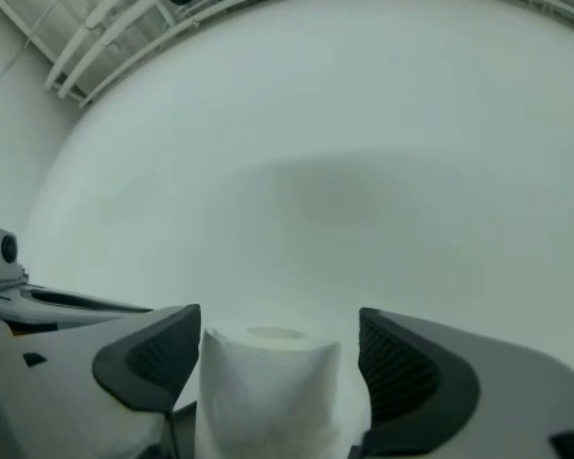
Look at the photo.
Less than 12 centimeters between the lens and pixel x=324, y=256? Yes or no?
No.
how far away is pixel x=401, y=68 from the camera in this shot
Measure in cm.
26.1
Which is closer: pixel x=188, y=222, pixel x=275, y=265?
pixel x=275, y=265
From the camera's point of view, is pixel x=200, y=219 or pixel x=393, y=305 farther away?
pixel x=200, y=219
How distant is pixel x=200, y=219 from pixel x=275, y=265, in cm?
12.8
Estimate depth: pixel x=211, y=308. Measure in cm.
21.3
